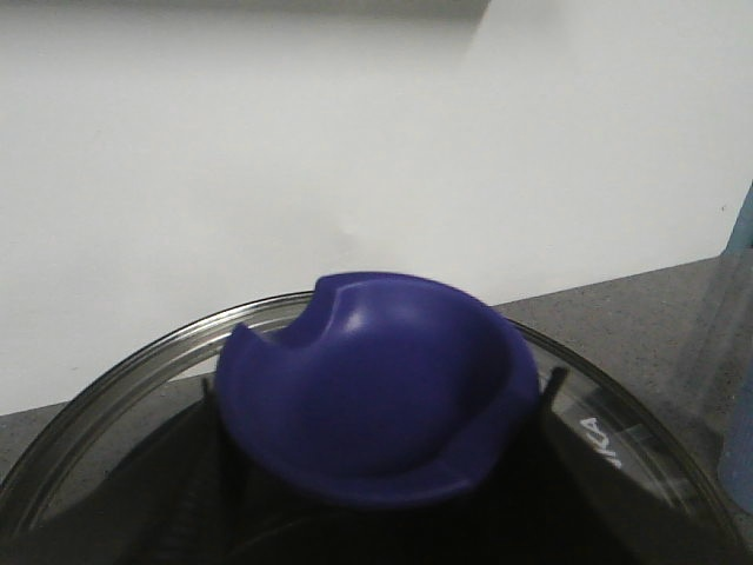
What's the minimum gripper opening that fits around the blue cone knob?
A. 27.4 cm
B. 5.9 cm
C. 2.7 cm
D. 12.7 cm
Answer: B
